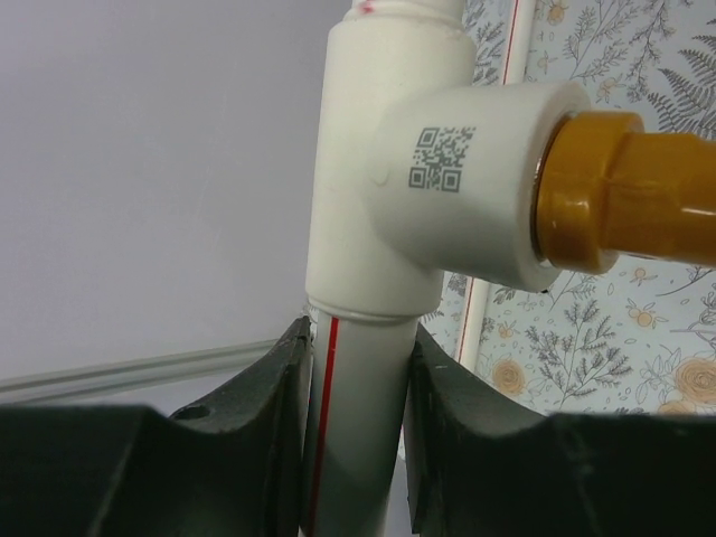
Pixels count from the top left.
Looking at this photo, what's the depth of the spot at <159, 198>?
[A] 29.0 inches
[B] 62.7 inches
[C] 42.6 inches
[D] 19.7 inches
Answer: D
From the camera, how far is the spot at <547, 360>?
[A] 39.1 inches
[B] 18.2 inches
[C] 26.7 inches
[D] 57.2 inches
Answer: B
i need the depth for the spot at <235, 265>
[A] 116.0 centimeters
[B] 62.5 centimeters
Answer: B
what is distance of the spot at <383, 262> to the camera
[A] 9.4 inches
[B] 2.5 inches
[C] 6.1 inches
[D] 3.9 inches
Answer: D
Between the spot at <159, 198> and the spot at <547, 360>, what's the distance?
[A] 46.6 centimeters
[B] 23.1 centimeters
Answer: A
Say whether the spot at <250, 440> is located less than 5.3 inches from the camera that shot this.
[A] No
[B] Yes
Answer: B
